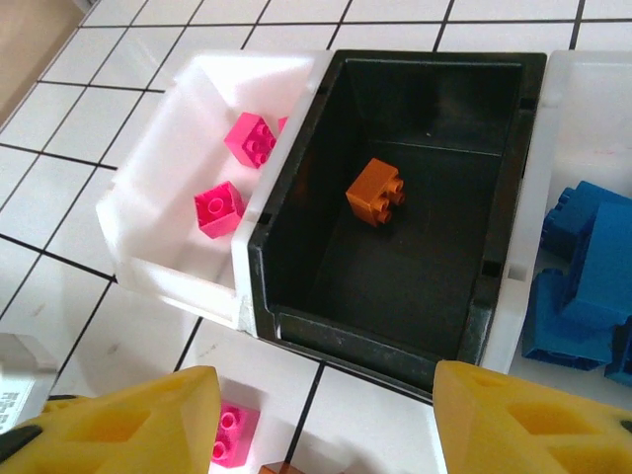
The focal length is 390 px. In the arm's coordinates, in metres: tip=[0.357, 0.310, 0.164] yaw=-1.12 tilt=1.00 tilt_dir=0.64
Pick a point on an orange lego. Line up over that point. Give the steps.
Orange lego: at (376, 190)
Going straight down, the gripper lands at: (402, 426)
Gap right in the picture ≈ 0.004 m
Gap up in the picture ≈ 0.132 m
Picture right, in the arm's axes = (cos(yaw), sin(yaw)) = (cos(-1.12), sin(-1.12)) = (0.436, -0.900)
Picture up, in the arm's axes = (-sin(yaw), cos(yaw)) = (0.900, 0.436)
Move = gap right × picture right + gap up × picture up = 0.004 × (0.436, -0.900) + 0.132 × (0.900, 0.436) = (0.121, 0.054) m
New position = tip + move = (0.357, 0.310) + (0.121, 0.054) = (0.478, 0.364) m
Distance to move = √(0.121² + 0.054²) = 0.133 m
Lined up before moving (within 0.02 m)? 0.133 ≥ 0.02, so no
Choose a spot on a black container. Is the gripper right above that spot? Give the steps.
Black container: at (393, 298)
Going straight down, the gripper lands at: (402, 426)
Gap right in the picture ≈ 0.004 m
Gap up in the picture ≈ 0.073 m
Picture right, in the arm's axes = (cos(yaw), sin(yaw)) = (cos(-1.12), sin(-1.12)) = (0.436, -0.900)
Picture up, in the arm's axes = (-sin(yaw), cos(yaw)) = (0.900, 0.436)
Move = gap right × picture right + gap up × picture up = 0.004 × (0.436, -0.900) + 0.073 × (0.900, 0.436) = (0.067, 0.028) m
New position = tip + move = (0.357, 0.310) + (0.067, 0.028) = (0.424, 0.338) m
Distance to move = √(0.067² + 0.028²) = 0.073 m
Lined up (within 0.02 m)? 0.073 ≥ 0.02, so no
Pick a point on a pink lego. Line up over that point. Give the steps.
Pink lego: at (218, 204)
Going straight down, the gripper lands at: (402, 426)
Gap right in the picture ≈ -0.118 m
Gap up in the picture ≈ 0.157 m
Picture right, in the arm's axes = (cos(yaw), sin(yaw)) = (cos(-1.12), sin(-1.12)) = (0.436, -0.900)
Picture up, in the arm's axes = (-sin(yaw), cos(yaw)) = (0.900, 0.436)
Move = gap right × picture right + gap up × picture up = -0.118 × (0.436, -0.900) + 0.157 × (0.900, 0.436) = (0.090, 0.175) m
New position = tip + move = (0.357, 0.310) + (0.090, 0.175) = (0.447, 0.485) m
Distance to move = √(0.090² + 0.175²) = 0.197 m
Lined up before moving (within 0.02 m)? 0.197 ≥ 0.02, so no
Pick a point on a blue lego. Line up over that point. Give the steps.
Blue lego: at (578, 204)
Going straight down, the gripper lands at: (402, 426)
Gap right in the picture ≈ 0.109 m
Gap up in the picture ≈ 0.099 m
Picture right, in the arm's axes = (cos(yaw), sin(yaw)) = (cos(-1.12), sin(-1.12)) = (0.436, -0.900)
Picture up, in the arm's axes = (-sin(yaw), cos(yaw)) = (0.900, 0.436)
Move = gap right × picture right + gap up × picture up = 0.109 × (0.436, -0.900) + 0.099 × (0.900, 0.436) = (0.137, -0.055) m
New position = tip + move = (0.357, 0.310) + (0.137, -0.055) = (0.494, 0.255) m
Distance to move = √(0.137² + (-0.055)²) = 0.148 m
Lined up before moving (within 0.02 m)? 0.148 ≥ 0.02, so no
